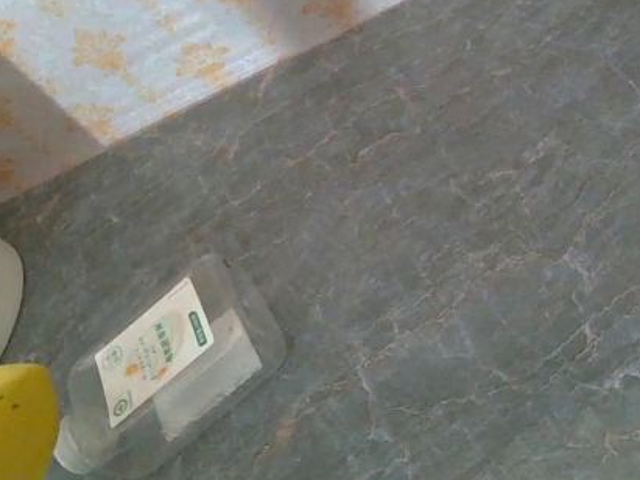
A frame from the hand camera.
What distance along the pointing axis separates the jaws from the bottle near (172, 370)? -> 0.218 m
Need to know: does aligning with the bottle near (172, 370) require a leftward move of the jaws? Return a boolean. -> true
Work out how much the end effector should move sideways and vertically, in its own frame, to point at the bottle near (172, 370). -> 0.117 m to the left, then 0.212 m down
